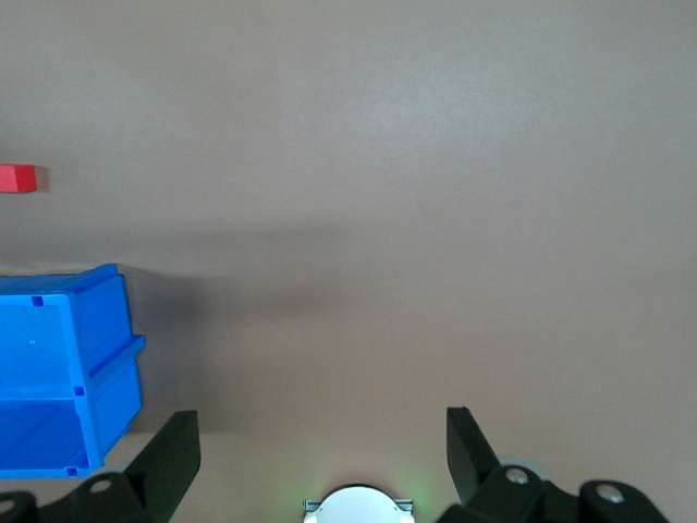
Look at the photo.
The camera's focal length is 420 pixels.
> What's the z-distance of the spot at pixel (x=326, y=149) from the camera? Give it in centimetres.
57.6 centimetres
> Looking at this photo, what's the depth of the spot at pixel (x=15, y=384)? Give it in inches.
26.2 inches
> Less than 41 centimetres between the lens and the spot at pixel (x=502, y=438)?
no
